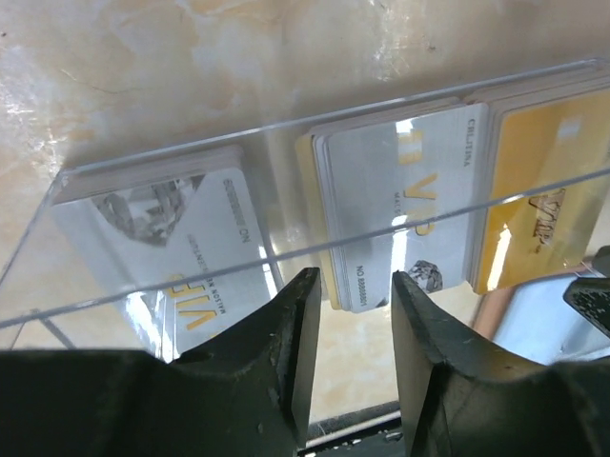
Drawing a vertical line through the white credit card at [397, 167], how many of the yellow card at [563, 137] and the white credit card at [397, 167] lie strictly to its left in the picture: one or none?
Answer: None.
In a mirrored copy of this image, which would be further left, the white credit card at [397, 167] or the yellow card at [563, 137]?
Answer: The yellow card.
